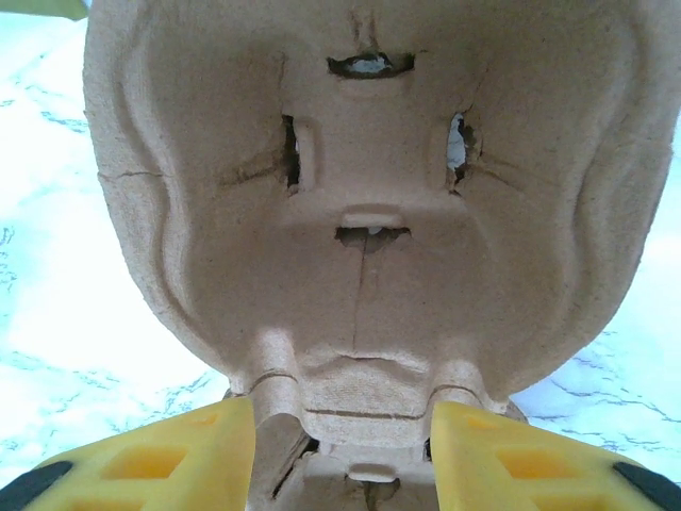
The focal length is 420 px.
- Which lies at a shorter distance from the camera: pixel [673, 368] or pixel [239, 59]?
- pixel [239, 59]
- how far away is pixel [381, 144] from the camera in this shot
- 0.110 m
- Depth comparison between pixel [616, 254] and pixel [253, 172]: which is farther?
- pixel [253, 172]
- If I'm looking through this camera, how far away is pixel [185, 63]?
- 0.081 m
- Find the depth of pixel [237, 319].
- 0.100 m
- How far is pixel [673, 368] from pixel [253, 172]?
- 0.169 m
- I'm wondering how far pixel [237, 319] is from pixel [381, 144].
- 0.058 m
